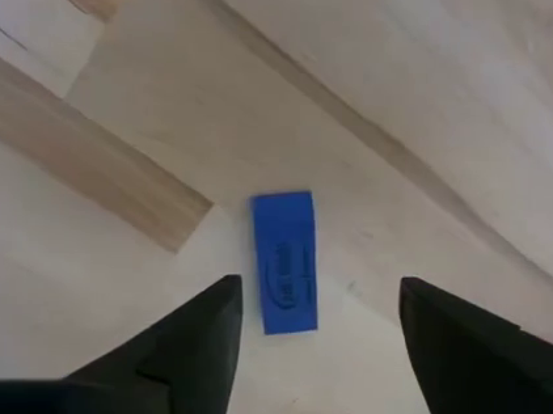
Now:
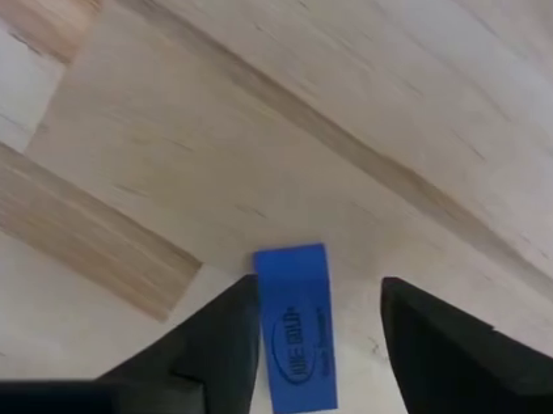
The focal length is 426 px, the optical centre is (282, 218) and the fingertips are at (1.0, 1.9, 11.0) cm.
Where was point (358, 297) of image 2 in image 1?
[338, 238]
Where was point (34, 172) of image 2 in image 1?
[69, 115]
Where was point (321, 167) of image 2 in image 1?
[314, 126]
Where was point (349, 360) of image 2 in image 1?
[329, 292]
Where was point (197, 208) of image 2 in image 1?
[210, 156]
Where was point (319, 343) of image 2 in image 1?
[303, 274]
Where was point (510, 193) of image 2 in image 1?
[470, 159]
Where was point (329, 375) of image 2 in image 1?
[312, 301]
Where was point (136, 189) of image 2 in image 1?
[159, 137]
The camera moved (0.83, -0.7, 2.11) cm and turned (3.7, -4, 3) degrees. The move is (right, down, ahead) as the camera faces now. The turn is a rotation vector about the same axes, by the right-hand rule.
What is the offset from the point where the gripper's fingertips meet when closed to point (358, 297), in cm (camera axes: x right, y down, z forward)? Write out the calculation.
Match in image 1: (338, 238)
Lens distortion: small
Corrected for the turn = (338, 238) rotated by (-3.7, 4, -3) degrees = (371, 262)
Disparity in y = 262 - 297 = -35 px
Pixels from centre = 262 - 218 = 44 px
Depth = (focal length * move down - pixels from centre * move ahead) / disparity = (426 * (-0.7) - 44 * 2.11) / (-35) = (-298.2 - 92.84) / (-35) = -391.04 / (-35) = 11.2 cm
Right of the camera = (x - centre x) * depth / focal length = (358 - 282) * 11.2 / 426 = 2.0 cm
Down from the camera = (y - centre y) * depth / focal length = (297 - 218) * 11.2 / 426 = 2.1 cm
From the fingertips = (right, down, depth) - fingertips = (2.0, 2.1, 11.2) - (1.0, 1.9, 11.0) = (1.0, 0.2, 0.2) cm
Between the fingers? yes
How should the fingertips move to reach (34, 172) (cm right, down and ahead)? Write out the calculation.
Match in image 1: (69, 115)
Lens distortion: small
Corrected for the turn = (69, 115) rotated by (-3.7, 4, -3) degrees = (103, 156)
Disparity in x = 103 - 34 = 69 px
Pixels from centre = 103 - 282 = -179 px
Depth = (focal length * move right - pixels from centre * move ahead) / disparity = (426 * 0.83 - (-179) * 2.11) / 69 = (353.58 - (-377.69)) / 69 = 731.27 / 69 = 10.6 cm
Right of the camera = (x - centre x) * depth / focal length = (34 - 282) * 10.6 / 426 = -6.2 cm
Down from the camera = (y - centre y) * depth / focal length = (172 - 218) * 10.6 / 426 = -1.1 cm
From the fingertips = (right, down, depth) - fingertips = (-6.2, -1.1, 10.6) - (1.0, 1.9, 11.0) = (-7.2, -3.0, -0.4) cm
Between the fingers? no
